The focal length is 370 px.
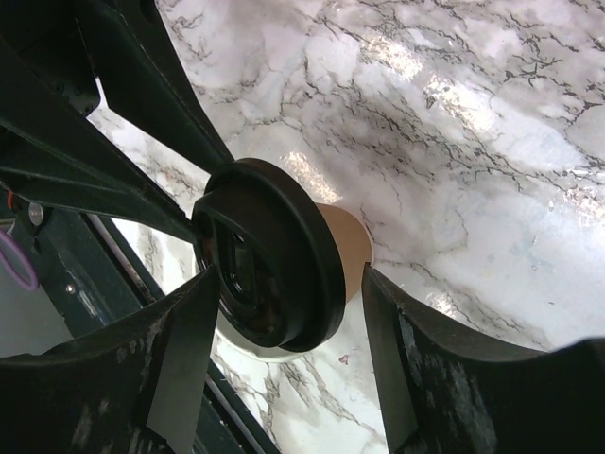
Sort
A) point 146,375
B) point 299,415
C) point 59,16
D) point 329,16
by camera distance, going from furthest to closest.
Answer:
1. point 299,415
2. point 329,16
3. point 59,16
4. point 146,375

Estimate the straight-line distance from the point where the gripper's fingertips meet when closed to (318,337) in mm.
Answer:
32

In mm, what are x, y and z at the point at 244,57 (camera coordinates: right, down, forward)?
(-47, -132, 284)

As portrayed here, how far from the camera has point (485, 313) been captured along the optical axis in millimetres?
222

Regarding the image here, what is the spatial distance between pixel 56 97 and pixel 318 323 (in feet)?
0.41

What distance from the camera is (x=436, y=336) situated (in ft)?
0.26

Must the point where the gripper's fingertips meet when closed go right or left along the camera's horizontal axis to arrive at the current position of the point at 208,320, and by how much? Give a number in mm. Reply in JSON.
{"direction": "left", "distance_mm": 28}

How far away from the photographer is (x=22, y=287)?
483 mm

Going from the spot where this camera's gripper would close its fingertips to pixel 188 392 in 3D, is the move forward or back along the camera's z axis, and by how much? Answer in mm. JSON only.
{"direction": "back", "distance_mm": 42}

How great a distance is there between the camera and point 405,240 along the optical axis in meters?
0.24

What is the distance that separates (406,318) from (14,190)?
166 mm

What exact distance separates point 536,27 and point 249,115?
0.19 metres

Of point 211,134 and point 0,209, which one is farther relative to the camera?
point 0,209

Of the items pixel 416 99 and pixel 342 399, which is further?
pixel 342 399

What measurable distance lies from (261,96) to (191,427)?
23.3 cm

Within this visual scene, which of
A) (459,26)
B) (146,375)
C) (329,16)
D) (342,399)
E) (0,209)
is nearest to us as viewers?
(146,375)

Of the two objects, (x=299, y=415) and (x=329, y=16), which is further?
(x=299, y=415)

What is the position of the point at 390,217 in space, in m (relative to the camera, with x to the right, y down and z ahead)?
(0.056, -0.008, 0.243)

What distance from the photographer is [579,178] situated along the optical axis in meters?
0.19

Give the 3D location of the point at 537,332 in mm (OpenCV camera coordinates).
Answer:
(132, 59, 209)

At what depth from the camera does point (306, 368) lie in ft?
0.94

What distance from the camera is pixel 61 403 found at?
0.05 metres

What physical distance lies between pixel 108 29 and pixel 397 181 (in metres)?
0.17

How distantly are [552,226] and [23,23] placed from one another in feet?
0.83

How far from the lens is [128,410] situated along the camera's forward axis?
0.07m

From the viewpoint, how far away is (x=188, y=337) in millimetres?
107

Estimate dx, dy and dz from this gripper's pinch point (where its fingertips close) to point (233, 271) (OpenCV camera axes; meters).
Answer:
(-0.026, 0.000, 0.018)
